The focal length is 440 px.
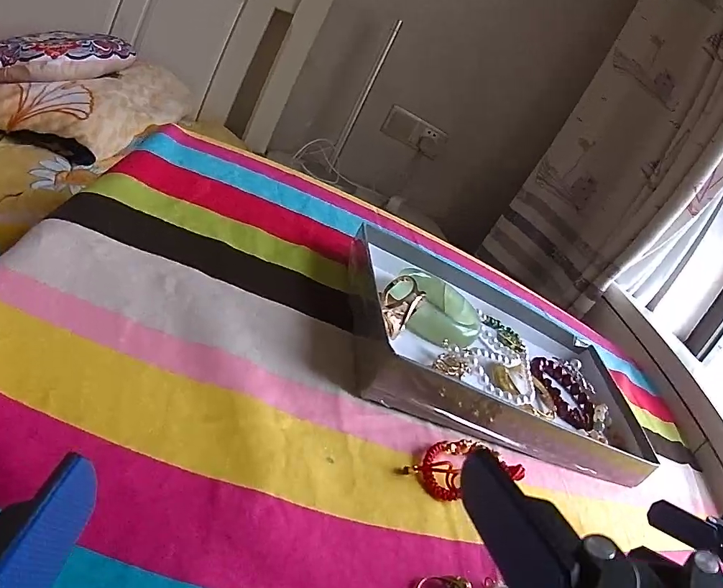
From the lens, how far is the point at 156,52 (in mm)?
936

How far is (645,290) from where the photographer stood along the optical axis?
874mm

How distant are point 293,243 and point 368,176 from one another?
92.0 centimetres

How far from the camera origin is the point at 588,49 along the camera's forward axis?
41.05 inches

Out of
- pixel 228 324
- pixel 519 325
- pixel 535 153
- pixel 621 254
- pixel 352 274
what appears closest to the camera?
pixel 228 324

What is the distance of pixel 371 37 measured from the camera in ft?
3.344

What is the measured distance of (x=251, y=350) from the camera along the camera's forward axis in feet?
0.701

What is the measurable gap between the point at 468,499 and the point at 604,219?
99.4cm

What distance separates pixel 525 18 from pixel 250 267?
3.876ft

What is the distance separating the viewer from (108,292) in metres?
0.192

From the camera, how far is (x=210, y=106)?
1036mm

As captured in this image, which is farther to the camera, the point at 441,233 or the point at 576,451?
the point at 441,233

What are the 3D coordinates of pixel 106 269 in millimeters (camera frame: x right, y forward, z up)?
(-132, 205, 15)

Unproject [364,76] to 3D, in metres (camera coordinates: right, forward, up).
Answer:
(0.029, 1.072, 0.571)

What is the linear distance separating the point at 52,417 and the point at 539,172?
3.581 ft

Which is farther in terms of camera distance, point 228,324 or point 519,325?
point 519,325

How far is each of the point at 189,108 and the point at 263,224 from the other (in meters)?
0.848

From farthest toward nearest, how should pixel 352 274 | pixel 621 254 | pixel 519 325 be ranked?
pixel 621 254, pixel 519 325, pixel 352 274

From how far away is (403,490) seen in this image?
0.189 meters

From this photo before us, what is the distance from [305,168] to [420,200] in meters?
0.380

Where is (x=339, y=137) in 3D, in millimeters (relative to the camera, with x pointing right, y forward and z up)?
(-45, 1089, 400)

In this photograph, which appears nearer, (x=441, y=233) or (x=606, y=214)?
(x=606, y=214)

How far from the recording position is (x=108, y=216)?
0.799 feet
